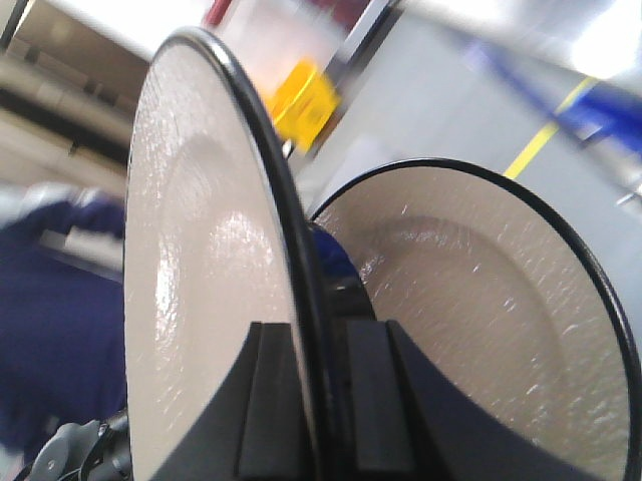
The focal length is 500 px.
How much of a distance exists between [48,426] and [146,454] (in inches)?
38.29

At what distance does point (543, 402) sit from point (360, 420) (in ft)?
0.590

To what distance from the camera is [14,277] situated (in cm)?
108.0

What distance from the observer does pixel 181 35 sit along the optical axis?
0.479 feet

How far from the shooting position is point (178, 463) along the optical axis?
0.069 m

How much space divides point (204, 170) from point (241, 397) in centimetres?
11.6

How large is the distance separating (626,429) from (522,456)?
0.554 feet

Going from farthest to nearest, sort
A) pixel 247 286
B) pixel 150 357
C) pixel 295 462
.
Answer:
pixel 150 357
pixel 247 286
pixel 295 462

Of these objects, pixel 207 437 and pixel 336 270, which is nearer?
pixel 207 437

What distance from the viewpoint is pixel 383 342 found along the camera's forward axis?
98 millimetres

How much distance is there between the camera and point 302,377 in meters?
0.089

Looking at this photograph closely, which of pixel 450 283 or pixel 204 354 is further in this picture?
pixel 450 283

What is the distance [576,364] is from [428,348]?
68mm

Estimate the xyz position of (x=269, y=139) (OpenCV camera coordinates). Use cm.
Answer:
(-1.2, -1.9, 11.2)

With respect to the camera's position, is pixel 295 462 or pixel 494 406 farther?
pixel 494 406

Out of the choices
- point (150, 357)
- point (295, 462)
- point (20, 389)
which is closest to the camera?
point (295, 462)

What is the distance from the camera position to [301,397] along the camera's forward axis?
0.085 metres

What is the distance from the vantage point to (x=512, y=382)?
23.3 centimetres

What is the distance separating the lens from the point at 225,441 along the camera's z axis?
0.074m

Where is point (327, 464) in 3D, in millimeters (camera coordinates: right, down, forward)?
(1, 39, 81)

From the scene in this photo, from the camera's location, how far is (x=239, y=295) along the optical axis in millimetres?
181

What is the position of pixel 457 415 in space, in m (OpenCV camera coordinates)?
(0.021, 0.029, 0.077)
